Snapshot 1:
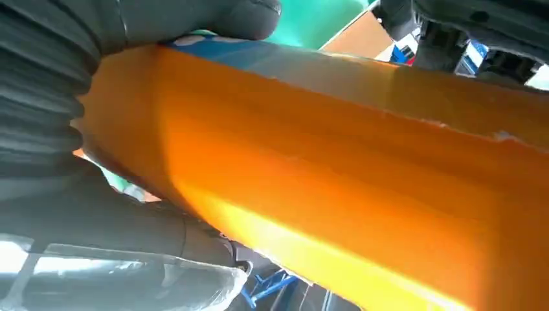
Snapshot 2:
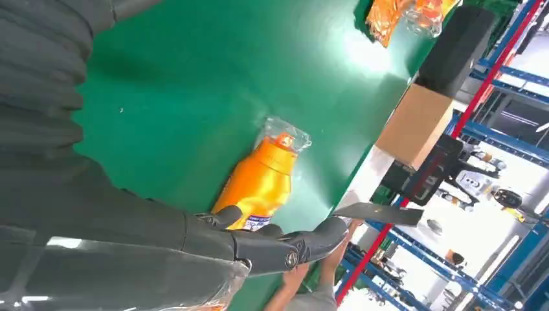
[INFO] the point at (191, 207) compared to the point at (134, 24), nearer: the point at (134, 24)
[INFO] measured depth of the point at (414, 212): 905 mm
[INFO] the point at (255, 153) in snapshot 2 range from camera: 325 mm
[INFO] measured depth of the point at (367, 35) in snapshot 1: 787 mm
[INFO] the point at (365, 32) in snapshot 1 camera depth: 787 mm
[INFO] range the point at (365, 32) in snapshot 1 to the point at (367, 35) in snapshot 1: 11 mm
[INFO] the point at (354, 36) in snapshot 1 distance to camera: 796 mm
